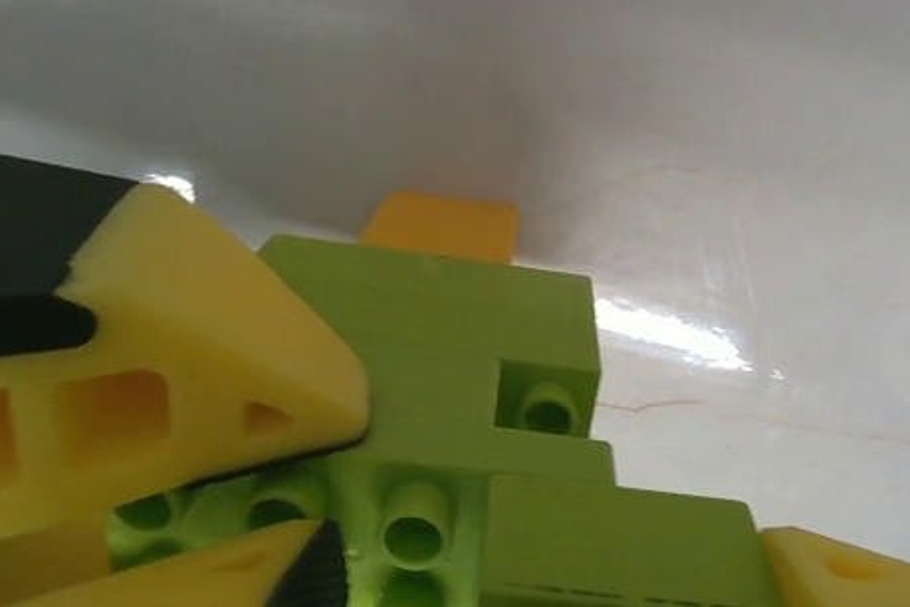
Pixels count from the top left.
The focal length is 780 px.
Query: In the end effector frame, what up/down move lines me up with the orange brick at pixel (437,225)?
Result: Up 0.5 cm
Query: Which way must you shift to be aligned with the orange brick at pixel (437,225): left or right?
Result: Left
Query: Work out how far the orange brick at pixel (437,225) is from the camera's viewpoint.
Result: 17.3 cm
